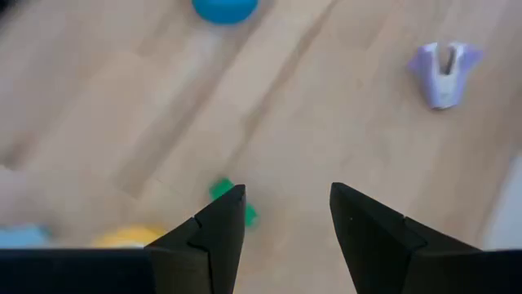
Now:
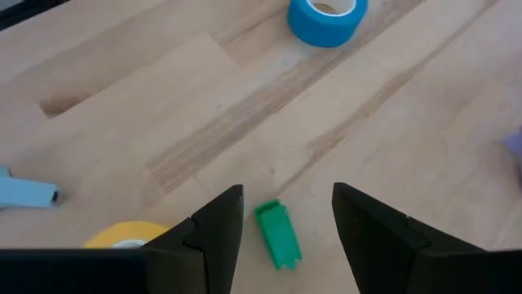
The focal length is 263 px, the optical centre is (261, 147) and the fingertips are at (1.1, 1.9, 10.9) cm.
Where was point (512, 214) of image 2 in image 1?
[421, 129]
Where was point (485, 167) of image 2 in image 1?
[396, 92]
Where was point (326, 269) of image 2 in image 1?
[284, 223]
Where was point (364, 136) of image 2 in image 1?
[289, 96]
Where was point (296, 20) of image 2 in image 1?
[199, 6]
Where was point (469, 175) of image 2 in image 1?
[383, 104]
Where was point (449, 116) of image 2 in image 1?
[360, 53]
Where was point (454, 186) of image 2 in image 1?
[372, 117]
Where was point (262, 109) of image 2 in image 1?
[194, 101]
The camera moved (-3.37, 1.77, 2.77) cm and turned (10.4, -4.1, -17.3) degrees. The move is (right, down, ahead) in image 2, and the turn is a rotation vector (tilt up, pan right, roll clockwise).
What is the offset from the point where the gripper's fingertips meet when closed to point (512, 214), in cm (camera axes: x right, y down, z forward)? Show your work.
Same point in image 1: (421, 129)
Lens distortion: small
With the camera's turn undone = (421, 129) rotated by (-10.4, 4.1, 17.3) degrees = (442, 232)
Shift in x = 442 - 512 = -70 px
Pixels from centre = 442 - 261 = 181 px
Depth = (focal length * move right - pixels from centre * move ahead) / shift = (263 * (-3.37) - 181 * 2.77) / (-70) = (-886.31 - 501.37) / (-70) = -1387.68 / (-70) = 19.8 cm
Right of the camera ~ 19.1 cm
Down from the camera ~ 5.1 cm
From the fingertips = (right, down, depth) - fingertips = (19.1, 5.1, 19.8) - (1.1, 1.9, 10.9) = (18.0, 3.2, 8.9) cm
Between the fingers? no
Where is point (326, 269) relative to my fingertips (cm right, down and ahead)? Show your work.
Same point in image 1: (284, 223)
Lens distortion: small
With the camera's turn undone = (284, 223) rotated by (-10.4, 4.1, 17.3) degrees = (272, 285)
Shift in x = 272 - 326 = -54 px
Pixels from centre = 272 - 261 = 11 px
Depth = (focal length * move right - pixels from centre * move ahead) / shift = (263 * (-3.37) - 11 * 2.77) / (-54) = (-886.31 - 30.47) / (-54) = -916.78 / (-54) = 17.0 cm
Right of the camera = (x - centre x) * depth / focal length = (326 - 261) * 17.0 / 263 = 4.2 cm
Down from the camera = (y - centre y) * depth / focal length = (269 - 147) * 17.0 / 263 = 7.9 cm
From the fingertips = (right, down, depth) - fingertips = (4.2, 7.9, 17.0) - (1.1, 1.9, 10.9) = (3.1, 6.0, 6.1) cm
Between the fingers? no
